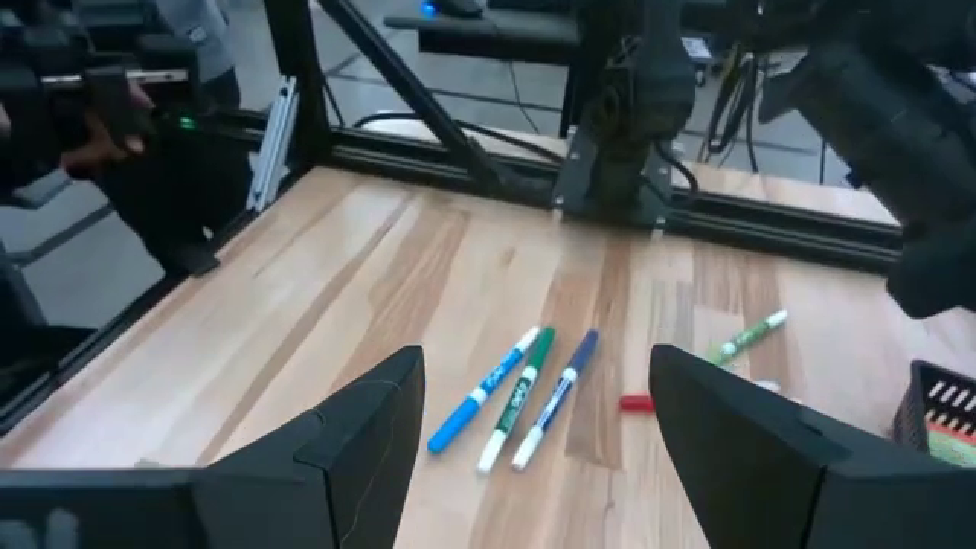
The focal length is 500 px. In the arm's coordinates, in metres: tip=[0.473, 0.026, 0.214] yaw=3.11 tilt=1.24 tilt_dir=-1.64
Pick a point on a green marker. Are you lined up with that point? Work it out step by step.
Green marker: at (534, 366)
Spot straight below the gripper: below the picture
Offset right in the picture ~ 0.043 m
Offset up in the picture ~ 0.176 m
Picture right, in the arm's axes = (cos(yaw), sin(yaw)) = (cos(3.11), sin(3.11)) = (-1.000, 0.032)
Picture up, in the arm's axes = (-sin(yaw), cos(yaw)) = (-0.032, -1.000)
Move = offset right * picture right + offset up * picture up = 0.043 * (-1.000, 0.032) + 0.176 * (-0.032, -1.000) = (-0.049, -0.175) m
Goal = tip + move = (0.473, 0.026) + (-0.049, -0.175) = (0.424, -0.149) m
Length of the move = sqrt((-0.049)**2 + (-0.175)**2) = 0.182 m
Lined up (within 0.02 m)? 0.182 >= 0.02, so no
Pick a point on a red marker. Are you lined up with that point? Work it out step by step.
Red marker: at (635, 403)
Spot straight below the gripper: below the picture
Offset right in the picture ~ 0.116 m
Offset up in the picture ~ 0.146 m
Picture right, in the arm's axes = (cos(yaw), sin(yaw)) = (cos(3.11), sin(3.11)) = (-1.000, 0.032)
Picture up, in the arm's axes = (-sin(yaw), cos(yaw)) = (-0.032, -1.000)
Move = offset right * picture right + offset up * picture up = 0.116 * (-1.000, 0.032) + 0.146 * (-0.032, -1.000) = (-0.121, -0.142) m
Goal = tip + move = (0.473, 0.026) + (-0.121, -0.142) = (0.352, -0.116) m
Length of the move = sqrt((-0.121)**2 + (-0.142)**2) = 0.187 m
Lined up (within 0.02 m)? 0.187 >= 0.02, so no
